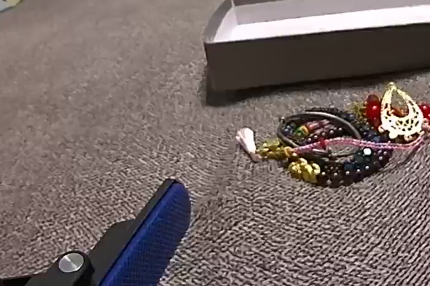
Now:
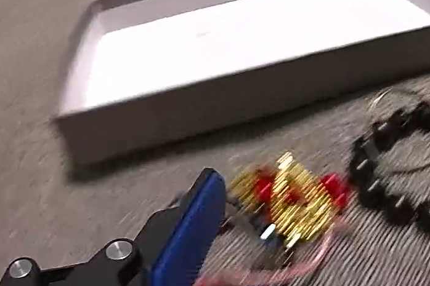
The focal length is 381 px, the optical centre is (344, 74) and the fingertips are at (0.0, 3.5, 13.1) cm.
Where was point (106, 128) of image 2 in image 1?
[249, 60]
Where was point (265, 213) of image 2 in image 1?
[371, 123]
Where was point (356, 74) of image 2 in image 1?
out of view
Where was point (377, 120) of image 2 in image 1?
out of view
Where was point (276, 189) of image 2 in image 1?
[382, 105]
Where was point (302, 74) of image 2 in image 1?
[408, 39]
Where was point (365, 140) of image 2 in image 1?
out of view
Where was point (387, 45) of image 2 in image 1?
out of view
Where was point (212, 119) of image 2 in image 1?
[334, 65]
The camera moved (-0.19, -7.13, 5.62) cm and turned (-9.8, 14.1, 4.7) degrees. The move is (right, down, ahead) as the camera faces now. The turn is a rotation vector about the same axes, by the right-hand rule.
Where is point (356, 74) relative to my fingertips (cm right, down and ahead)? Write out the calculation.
Match in image 1: out of view, so can't triangulate
Depth ≈ 22.2 cm
Right of the camera = (x - centre x) * depth / focal length = (356 - 344) * 22.2 / 381 = 0.7 cm
Down from the camera = (y - centre y) * depth / focal length = (74 - 74) * 22.2 / 381 = 0.0 cm
From the fingertips = (right, down, depth) - fingertips = (0.7, 0.0, 22.2) - (0.0, 3.5, 13.1) = (0.7, -3.5, 9.1) cm
If I closed now, would that point be between the fingertips? no
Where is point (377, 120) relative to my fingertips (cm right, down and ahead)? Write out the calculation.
Match in image 1: out of view, so can't triangulate
Depth ≈ 21.2 cm
Right of the camera = (x - centre x) * depth / focal length = (377 - 344) * 21.2 / 381 = 1.8 cm
Down from the camera = (y - centre y) * depth / focal length = (120 - 74) * 21.2 / 381 = 2.6 cm
From the fingertips = (right, down, depth) - fingertips = (1.8, 2.6, 21.2) - (0.0, 3.5, 13.1) = (1.8, -0.9, 8.1) cm
If I closed now, would that point be between the fingertips? no
